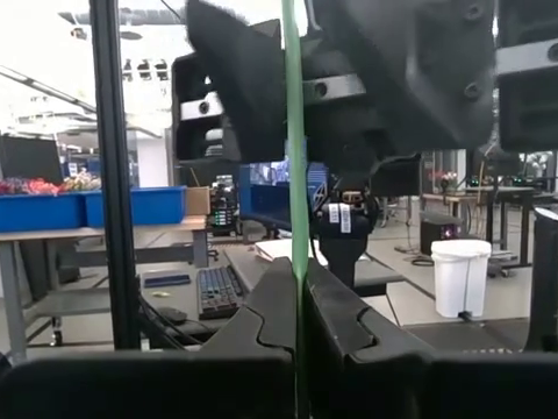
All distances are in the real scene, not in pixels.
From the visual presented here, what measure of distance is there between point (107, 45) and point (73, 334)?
285.8cm

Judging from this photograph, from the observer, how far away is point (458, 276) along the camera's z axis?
135.90 inches

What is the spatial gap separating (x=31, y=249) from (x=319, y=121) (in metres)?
3.045

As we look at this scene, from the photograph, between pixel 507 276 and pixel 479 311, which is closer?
pixel 479 311

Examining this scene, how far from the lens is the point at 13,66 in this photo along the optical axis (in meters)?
3.422

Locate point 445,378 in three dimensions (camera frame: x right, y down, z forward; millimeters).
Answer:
(15, 16, 36)

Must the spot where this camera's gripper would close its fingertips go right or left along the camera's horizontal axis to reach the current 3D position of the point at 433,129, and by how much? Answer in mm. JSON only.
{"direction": "right", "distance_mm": 48}

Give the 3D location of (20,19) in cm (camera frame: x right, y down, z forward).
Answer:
(-231.8, -170.4, 324.0)

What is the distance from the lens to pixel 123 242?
1.941 feet

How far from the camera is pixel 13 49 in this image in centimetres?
334.6

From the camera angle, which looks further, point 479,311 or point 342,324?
point 479,311

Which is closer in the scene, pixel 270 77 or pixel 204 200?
pixel 270 77

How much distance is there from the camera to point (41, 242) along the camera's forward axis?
8.846 feet

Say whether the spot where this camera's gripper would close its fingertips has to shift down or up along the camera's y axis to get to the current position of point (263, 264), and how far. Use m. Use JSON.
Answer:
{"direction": "down", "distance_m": 0.162}

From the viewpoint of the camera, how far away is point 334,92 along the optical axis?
0.544ft

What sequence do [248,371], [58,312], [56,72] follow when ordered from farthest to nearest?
[56,72]
[58,312]
[248,371]

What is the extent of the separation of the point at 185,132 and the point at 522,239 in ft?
17.649

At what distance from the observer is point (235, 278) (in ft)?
4.046

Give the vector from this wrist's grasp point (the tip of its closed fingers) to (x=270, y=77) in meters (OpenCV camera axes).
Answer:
(-0.008, -0.065, 0.023)

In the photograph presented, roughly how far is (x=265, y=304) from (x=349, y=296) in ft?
0.059

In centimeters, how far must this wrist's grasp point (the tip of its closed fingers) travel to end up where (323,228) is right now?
46.7

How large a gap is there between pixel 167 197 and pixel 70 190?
0.559 m

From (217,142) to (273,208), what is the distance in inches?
43.33

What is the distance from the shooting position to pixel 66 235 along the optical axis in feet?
6.729

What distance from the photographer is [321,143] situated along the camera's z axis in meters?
0.182

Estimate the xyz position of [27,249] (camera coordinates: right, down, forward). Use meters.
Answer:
(-1.793, 0.286, 2.579)

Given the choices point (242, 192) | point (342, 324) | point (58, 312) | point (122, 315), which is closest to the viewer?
point (342, 324)
